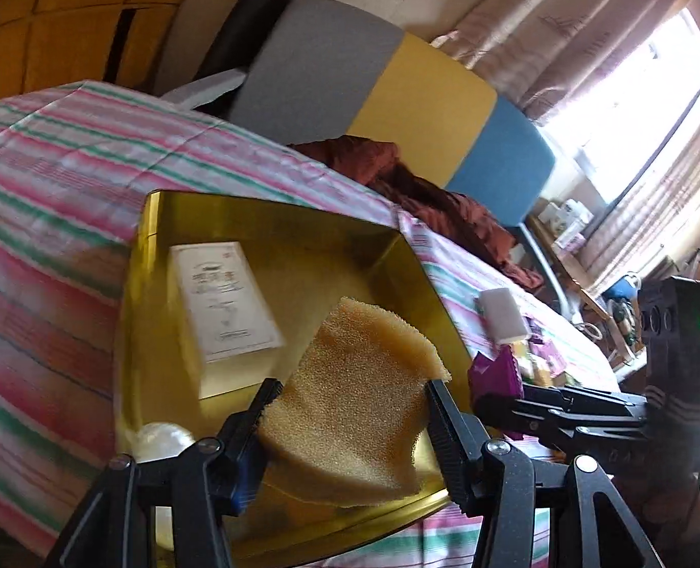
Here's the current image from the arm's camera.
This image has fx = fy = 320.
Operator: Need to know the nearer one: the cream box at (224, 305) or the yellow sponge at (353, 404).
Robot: the yellow sponge
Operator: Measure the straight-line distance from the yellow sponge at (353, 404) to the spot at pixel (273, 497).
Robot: It comes to 0.13m.
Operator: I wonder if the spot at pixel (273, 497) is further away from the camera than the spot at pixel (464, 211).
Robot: No
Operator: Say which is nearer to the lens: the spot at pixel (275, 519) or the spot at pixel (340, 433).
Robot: The spot at pixel (340, 433) is nearer.
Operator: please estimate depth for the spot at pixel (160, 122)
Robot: Maybe 0.38m.
